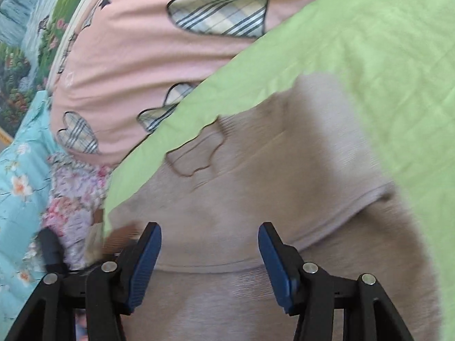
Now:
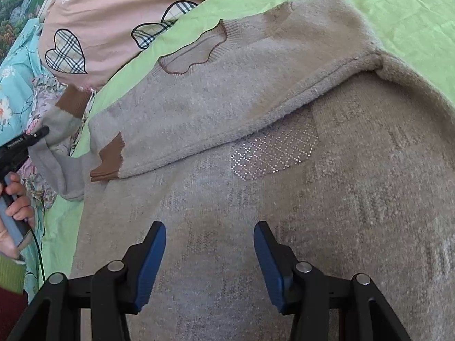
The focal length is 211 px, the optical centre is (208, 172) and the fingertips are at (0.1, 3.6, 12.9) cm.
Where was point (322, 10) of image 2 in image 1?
[315, 108]
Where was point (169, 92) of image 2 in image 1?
[178, 195]
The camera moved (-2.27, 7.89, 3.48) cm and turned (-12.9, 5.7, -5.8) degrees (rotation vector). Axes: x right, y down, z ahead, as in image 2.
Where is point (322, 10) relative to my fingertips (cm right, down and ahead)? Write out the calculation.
Match in image 1: (315, 108)
Lens distortion: too large to triangulate
Estimated depth ~ 15.7 cm
Right of the camera ~ 12.7 cm
Down from the camera ~ -18.0 cm
Offset = (right, down, depth) - fingertips = (12.7, -18.0, 15.7) - (0.1, 3.6, 12.9) = (12.6, -21.6, 2.8) cm
Would closing now pinch that exact spot? no
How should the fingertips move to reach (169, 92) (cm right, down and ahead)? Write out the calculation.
Match in image 1: (178, 195)
Lens distortion: too large to triangulate
Estimated depth ~ 30.2 cm
Right of the camera ~ -6.0 cm
Down from the camera ~ -12.2 cm
Offset = (right, down, depth) - fingertips = (-6.0, -12.2, 30.2) - (0.1, 3.6, 12.9) = (-6.1, -15.8, 17.3) cm
Would closing now pinch that exact spot? no
